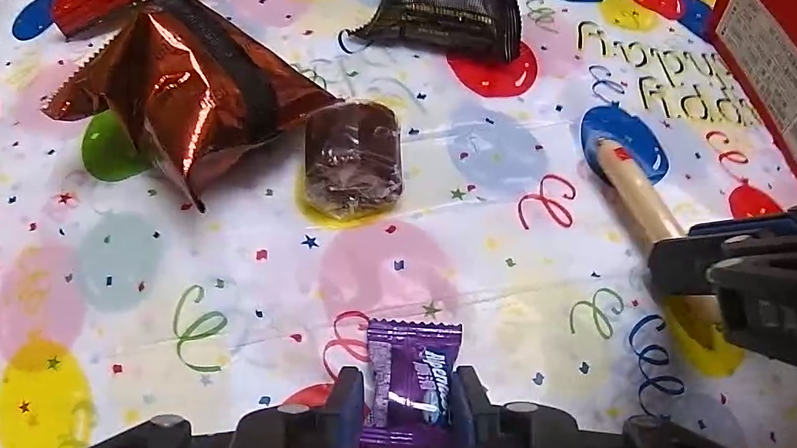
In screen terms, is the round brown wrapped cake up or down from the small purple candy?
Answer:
Up
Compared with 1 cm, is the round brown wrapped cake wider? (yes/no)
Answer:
Yes
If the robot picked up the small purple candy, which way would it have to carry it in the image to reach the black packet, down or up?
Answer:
Up
